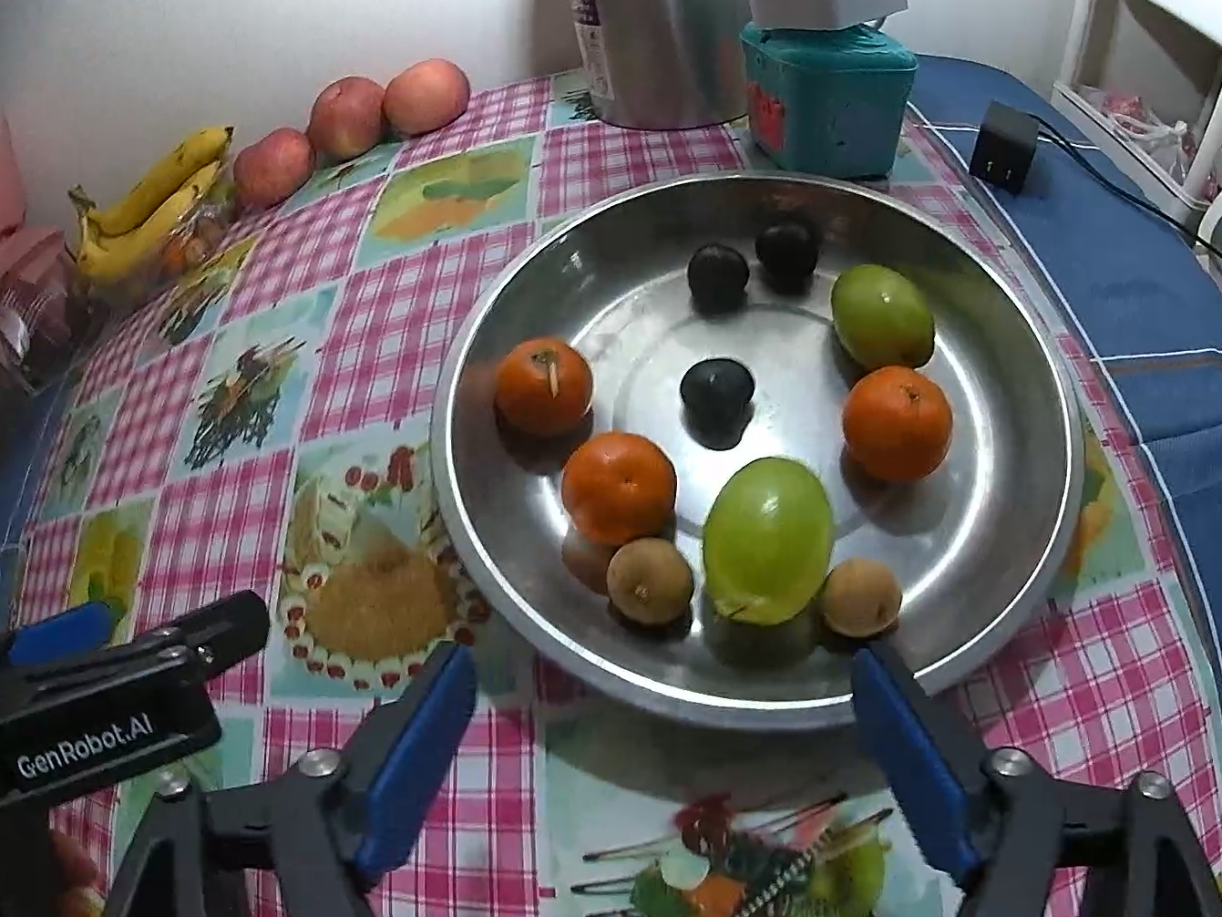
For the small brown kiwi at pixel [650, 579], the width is 2.4 centimeters.
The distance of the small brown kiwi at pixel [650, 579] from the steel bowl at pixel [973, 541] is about 11.2 centimeters.
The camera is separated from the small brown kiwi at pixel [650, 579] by 16.1 centimeters.
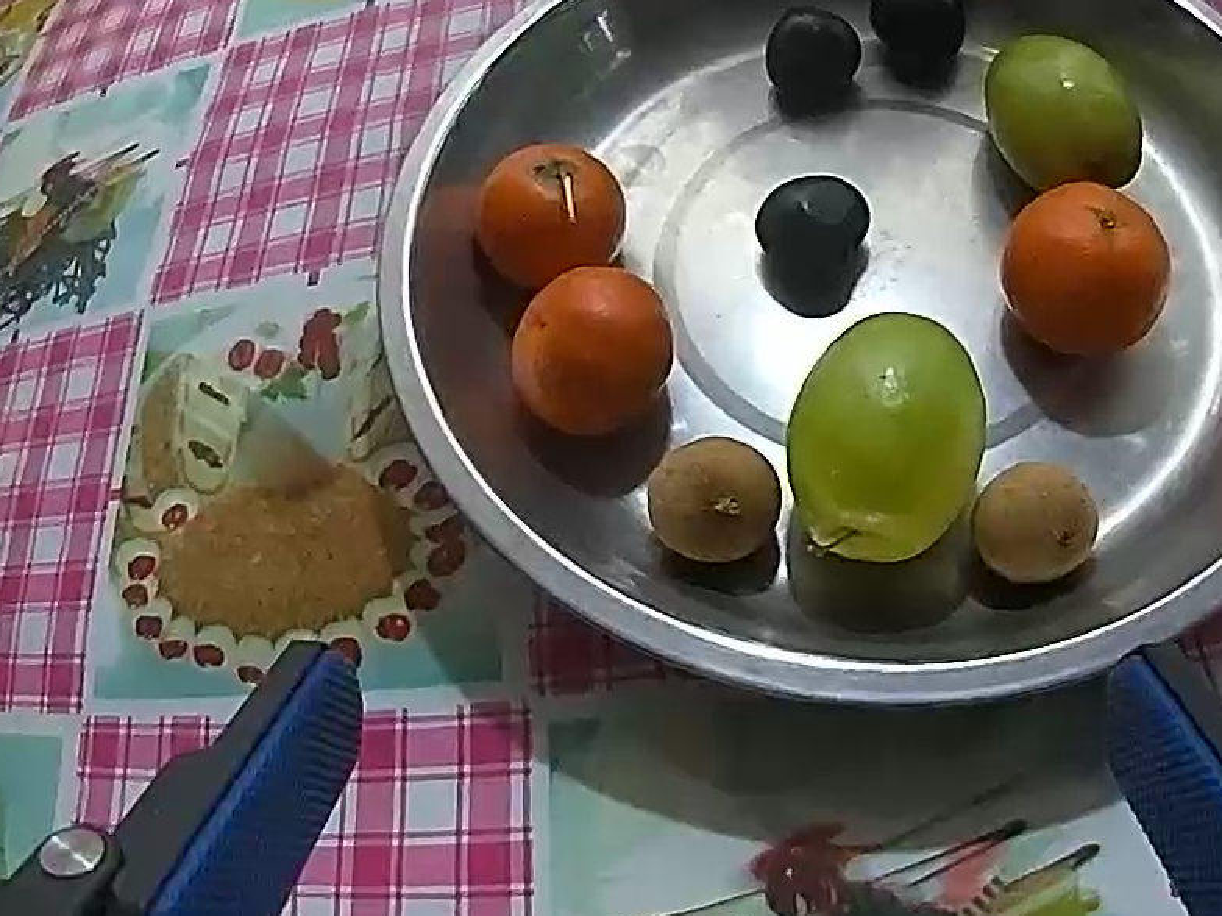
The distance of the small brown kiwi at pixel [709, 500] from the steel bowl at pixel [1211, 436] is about 11.4 centimeters.
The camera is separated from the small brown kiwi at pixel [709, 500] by 18.5 centimeters.
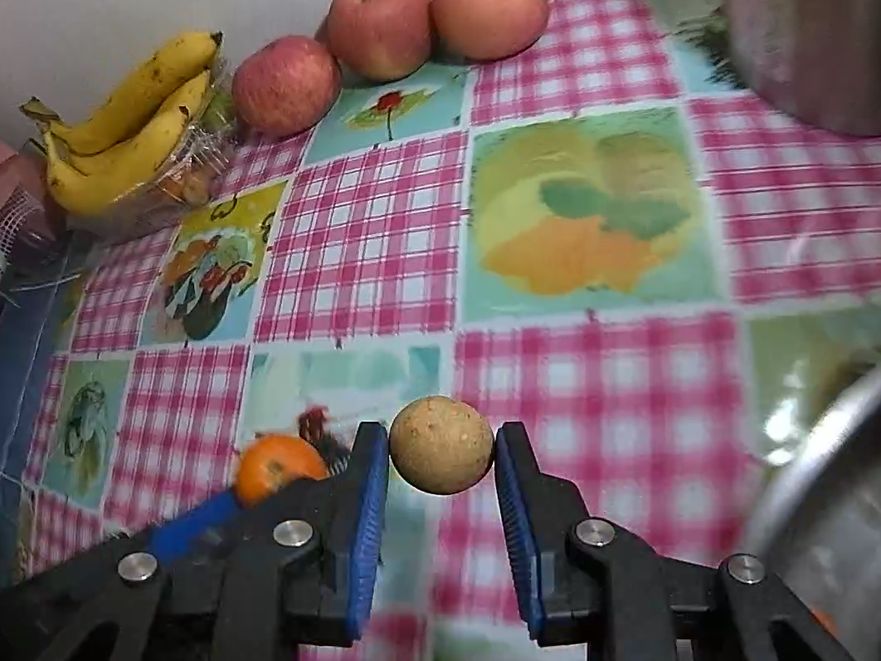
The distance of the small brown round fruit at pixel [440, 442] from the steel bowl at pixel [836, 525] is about 15.0 centimeters.
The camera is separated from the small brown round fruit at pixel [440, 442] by 11.5 centimeters.
